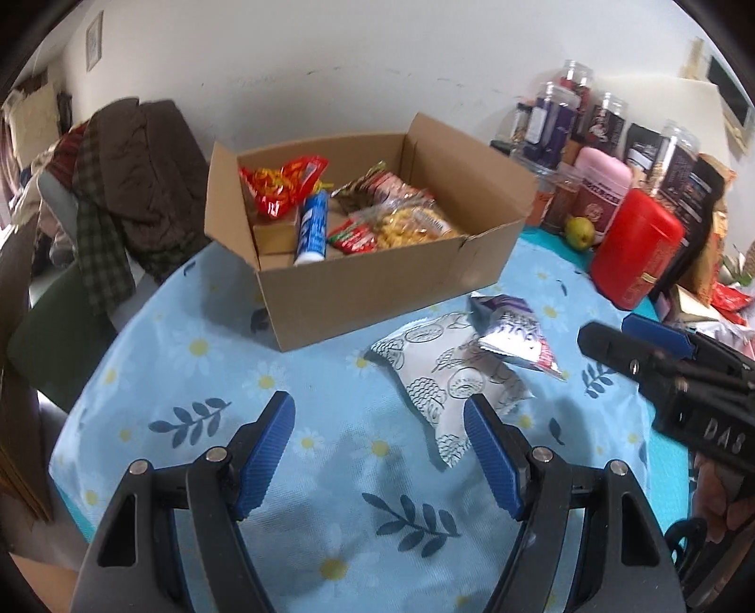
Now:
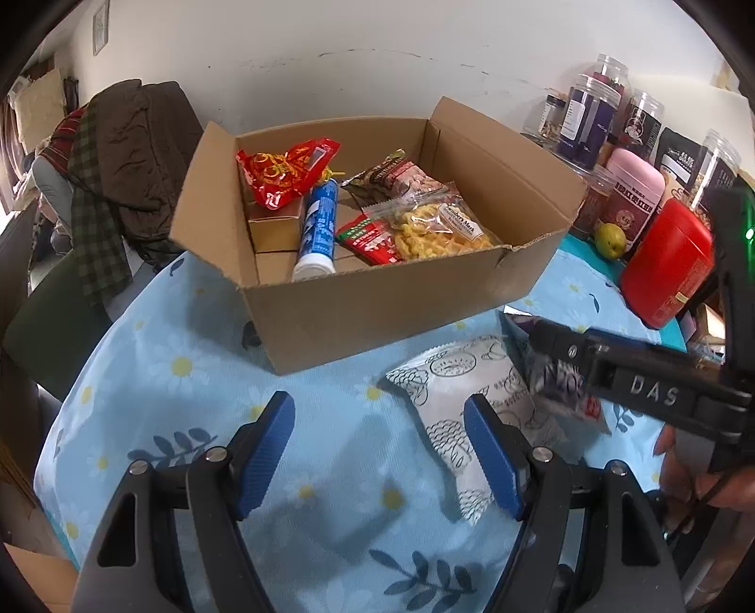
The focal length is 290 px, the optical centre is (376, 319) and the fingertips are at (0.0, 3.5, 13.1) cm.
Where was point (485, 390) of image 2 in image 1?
[450, 352]
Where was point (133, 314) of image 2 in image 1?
[152, 308]
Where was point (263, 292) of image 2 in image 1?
[273, 275]
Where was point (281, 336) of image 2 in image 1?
[286, 316]
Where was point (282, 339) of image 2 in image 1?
[286, 318]
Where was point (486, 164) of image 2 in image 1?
[455, 171]
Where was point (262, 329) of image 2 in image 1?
[270, 308]
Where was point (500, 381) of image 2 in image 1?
[464, 344]
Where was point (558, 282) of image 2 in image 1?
[526, 271]
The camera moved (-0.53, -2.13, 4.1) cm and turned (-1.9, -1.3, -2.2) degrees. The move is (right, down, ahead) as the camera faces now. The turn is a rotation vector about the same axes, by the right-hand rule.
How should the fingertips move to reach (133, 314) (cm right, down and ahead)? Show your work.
Same point in image 1: (152, 308)
Lens distortion: too large to triangulate
Depth ≈ 17.9 cm
Right of the camera ≈ -20.3 cm
Down from the camera ≈ -0.4 cm
From the fingertips = (right, down, depth) - fingertips = (-20.3, -0.4, 17.9) - (0.0, 3.5, 13.1) = (-20.3, -3.9, 4.8) cm
Between the fingers? no
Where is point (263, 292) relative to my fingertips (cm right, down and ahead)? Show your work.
Same point in image 1: (273, 275)
Lens distortion: too large to triangulate
Depth ≈ 11.7 cm
Right of the camera ≈ -4.8 cm
Down from the camera ≈ -1.1 cm
From the fingertips = (right, down, depth) - fingertips = (-4.8, -1.1, 11.7) - (0.0, 3.5, 13.1) = (-4.8, -4.6, -1.4) cm
Between the fingers? no
